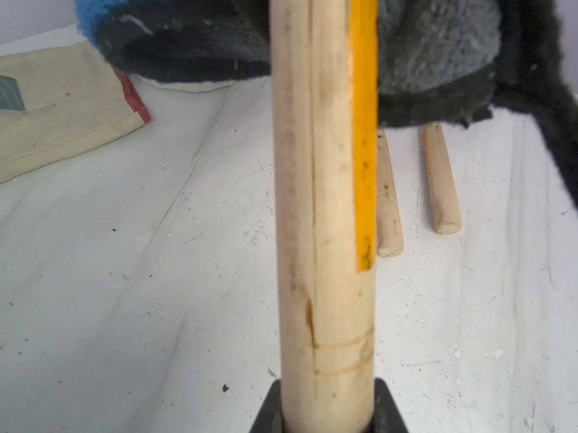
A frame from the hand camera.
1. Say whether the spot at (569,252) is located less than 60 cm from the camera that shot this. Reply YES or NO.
YES
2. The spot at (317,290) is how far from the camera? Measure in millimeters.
roughly 60 mm
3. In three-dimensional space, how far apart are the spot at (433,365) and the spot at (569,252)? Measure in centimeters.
roughly 19.4 cm
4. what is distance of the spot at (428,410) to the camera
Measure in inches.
roughly 7.9 in
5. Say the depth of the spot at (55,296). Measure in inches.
roughly 9.3 in
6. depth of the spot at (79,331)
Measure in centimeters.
roughly 22.5 cm
